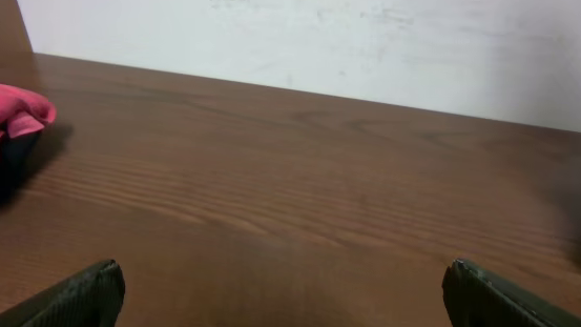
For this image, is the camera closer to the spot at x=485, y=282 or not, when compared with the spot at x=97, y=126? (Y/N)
Y
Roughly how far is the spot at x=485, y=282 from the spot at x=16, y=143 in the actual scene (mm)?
It comes to 399mm.
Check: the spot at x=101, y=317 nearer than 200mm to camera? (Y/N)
Y
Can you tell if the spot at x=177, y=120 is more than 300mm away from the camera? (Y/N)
Y
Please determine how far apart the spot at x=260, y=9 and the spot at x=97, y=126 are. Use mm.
Roughly 303mm in a straight line.
